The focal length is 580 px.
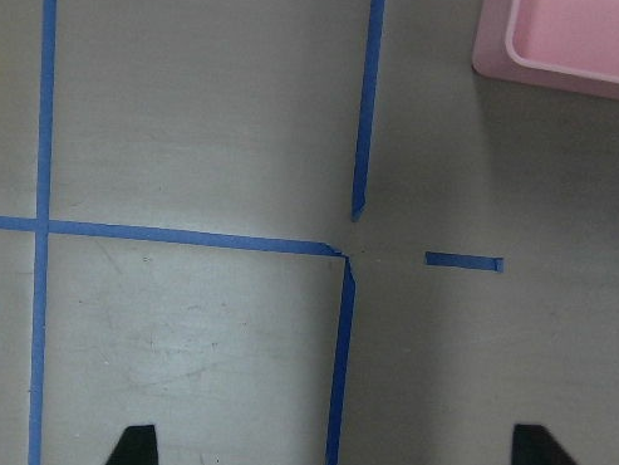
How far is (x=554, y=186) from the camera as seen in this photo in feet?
1.465

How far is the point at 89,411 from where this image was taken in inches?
18.41

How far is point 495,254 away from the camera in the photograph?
453 mm

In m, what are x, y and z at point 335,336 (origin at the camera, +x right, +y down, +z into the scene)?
(0.021, 0.082, 0.461)

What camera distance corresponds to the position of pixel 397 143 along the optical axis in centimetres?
44.1

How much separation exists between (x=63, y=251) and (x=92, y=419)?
0.453 ft

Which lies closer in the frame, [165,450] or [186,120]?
[186,120]

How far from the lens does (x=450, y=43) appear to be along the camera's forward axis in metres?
0.431

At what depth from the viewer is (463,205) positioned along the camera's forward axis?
0.448 m

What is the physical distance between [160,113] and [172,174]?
1.81 inches

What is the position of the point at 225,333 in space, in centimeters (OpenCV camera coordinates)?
(-6.7, 8.0, 46.0)

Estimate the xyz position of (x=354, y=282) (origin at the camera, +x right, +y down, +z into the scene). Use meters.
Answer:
(0.035, 0.039, 0.455)

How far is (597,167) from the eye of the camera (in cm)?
44.5

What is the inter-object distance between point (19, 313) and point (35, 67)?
192 millimetres

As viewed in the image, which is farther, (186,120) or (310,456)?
(310,456)

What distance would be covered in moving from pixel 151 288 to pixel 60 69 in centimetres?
17.9

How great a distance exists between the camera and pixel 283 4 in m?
0.425

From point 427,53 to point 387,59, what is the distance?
0.098 ft

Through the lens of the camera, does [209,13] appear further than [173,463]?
No

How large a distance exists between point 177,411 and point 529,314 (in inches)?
11.37

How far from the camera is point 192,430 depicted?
470mm
